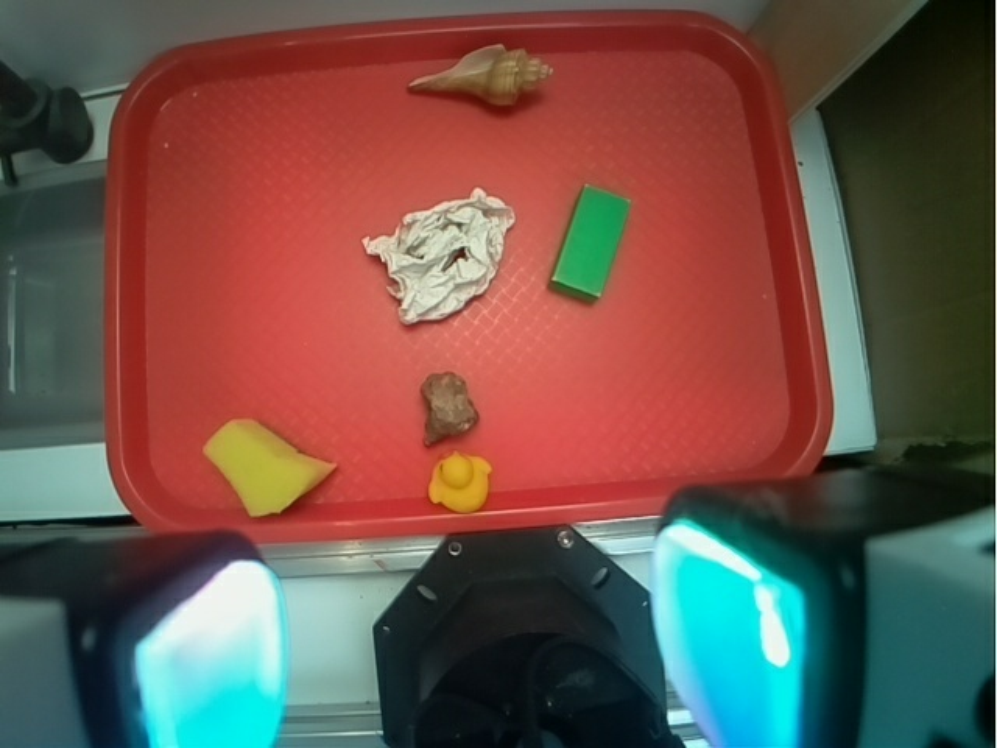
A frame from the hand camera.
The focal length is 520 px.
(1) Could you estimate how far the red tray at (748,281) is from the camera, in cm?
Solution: Depth: 33.8 centimeters.
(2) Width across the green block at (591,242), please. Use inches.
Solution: Probably around 1.3 inches.
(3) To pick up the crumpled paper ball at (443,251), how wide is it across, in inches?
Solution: Close to 3.5 inches.
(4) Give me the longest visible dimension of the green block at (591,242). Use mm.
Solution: Looks like 74 millimeters.
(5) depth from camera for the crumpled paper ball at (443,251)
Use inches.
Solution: The depth is 12.9 inches.
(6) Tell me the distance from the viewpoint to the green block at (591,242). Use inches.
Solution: 12.9 inches.
